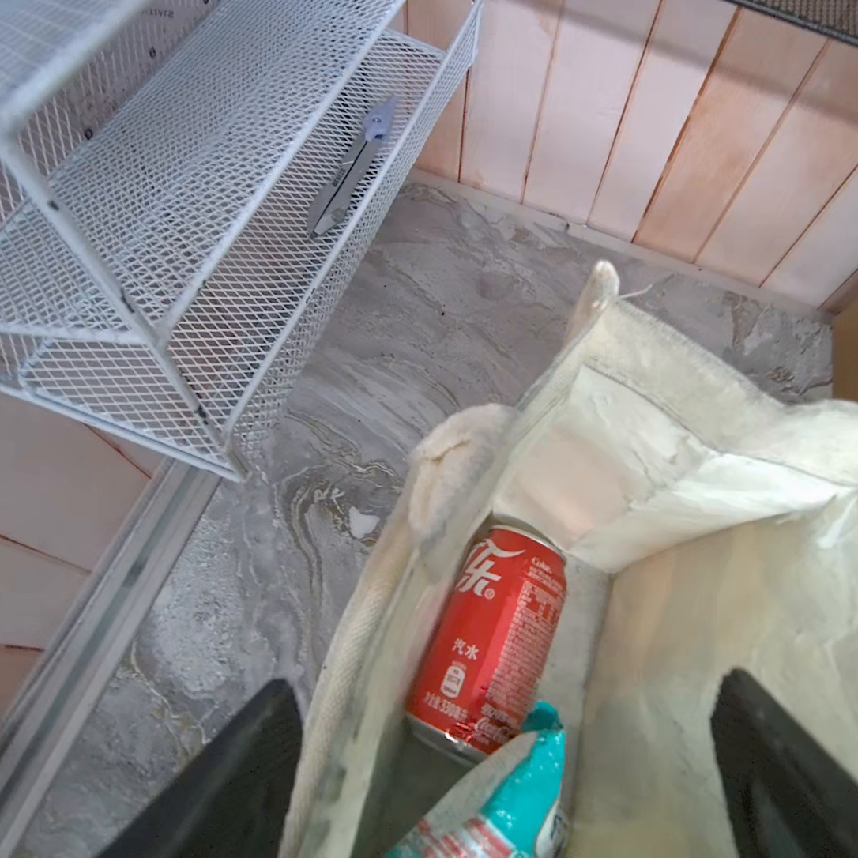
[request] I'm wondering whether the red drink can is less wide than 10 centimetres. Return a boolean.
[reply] true
